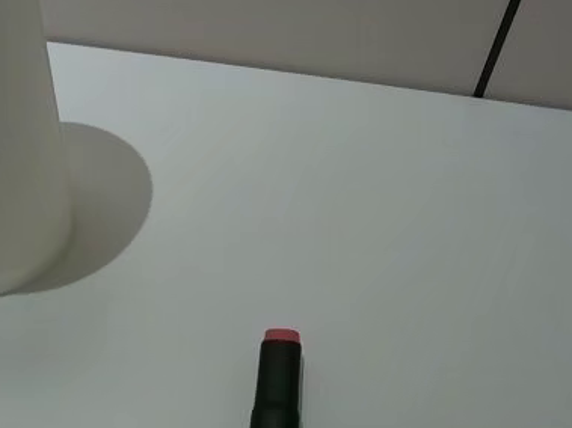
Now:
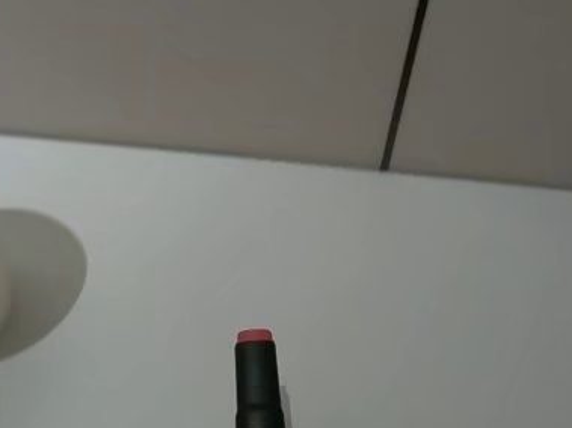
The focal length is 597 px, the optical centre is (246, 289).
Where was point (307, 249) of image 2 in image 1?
[393, 186]
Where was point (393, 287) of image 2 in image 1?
[490, 232]
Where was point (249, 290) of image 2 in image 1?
[329, 227]
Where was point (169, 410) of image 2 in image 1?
[240, 353]
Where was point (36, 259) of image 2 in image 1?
[97, 182]
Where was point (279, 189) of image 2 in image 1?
[364, 118]
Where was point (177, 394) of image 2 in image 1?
[249, 336]
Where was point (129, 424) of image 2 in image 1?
[196, 365]
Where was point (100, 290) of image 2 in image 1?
[165, 218]
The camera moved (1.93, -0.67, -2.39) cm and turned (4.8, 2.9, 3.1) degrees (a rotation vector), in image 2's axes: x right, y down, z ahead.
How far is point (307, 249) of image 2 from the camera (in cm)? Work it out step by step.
In image 1: (393, 186)
Lens distortion: small
With the camera's turn undone = (393, 186) rotated by (-4.8, -2.9, -3.1) degrees = (356, 231)
Parallax in x = 356 - 307 = 49 px
Pixels from centre = 356 - 246 = 110 px
Depth = (focal length * move right - pixels from centre * move ahead) / parallax = (597 * 1.93 - 110 * (-2.39)) / 49 = (1152.21 - (-262.9)) / 49 = 1415.11 / 49 = 28.9 cm
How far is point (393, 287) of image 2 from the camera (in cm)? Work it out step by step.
In image 1: (490, 232)
Lens distortion: small
With the camera's turn undone = (490, 232) rotated by (-4.8, -2.9, -3.1) degrees = (452, 271)
Parallax in x = 452 - 393 = 59 px
Pixels from centre = 452 - 246 = 206 px
Depth = (focal length * move right - pixels from centre * move ahead) / parallax = (597 * 1.93 - 206 * (-2.39)) / 59 = (1152.21 - (-492.34)) / 59 = 1644.55 / 59 = 27.9 cm
